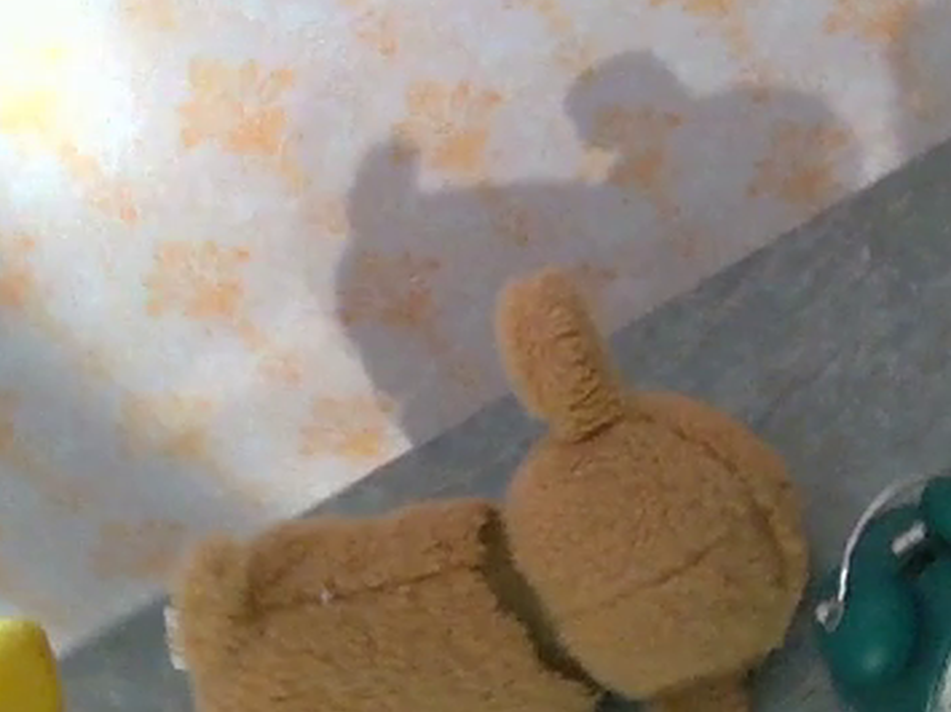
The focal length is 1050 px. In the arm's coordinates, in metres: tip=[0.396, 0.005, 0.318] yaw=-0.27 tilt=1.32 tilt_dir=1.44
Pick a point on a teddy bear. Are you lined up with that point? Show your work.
Teddy bear: at (491, 659)
Going straight down, the gripper lands: below the picture
Gap right in the picture ≈ -0.154 m
Gap up in the picture ≈ 0.139 m
Picture right, in the arm's axes = (cos(yaw), sin(yaw)) = (cos(-0.27), sin(-0.27)) = (0.964, -0.267)
Picture up, in the arm's axes = (-sin(yaw), cos(yaw)) = (0.267, 0.964)
Move = gap right × picture right + gap up × picture up = -0.154 × (0.964, -0.267) + 0.139 × (0.267, 0.964) = (-0.111, 0.175) m
Goal = tip + move = (0.396, 0.005) + (-0.111, 0.175) = (0.285, 0.180) m
Length of the move = √((-0.111)² + 0.175²) = 0.207 m
Lined up (within 0.02 m)? 0.207 ≥ 0.02, so no
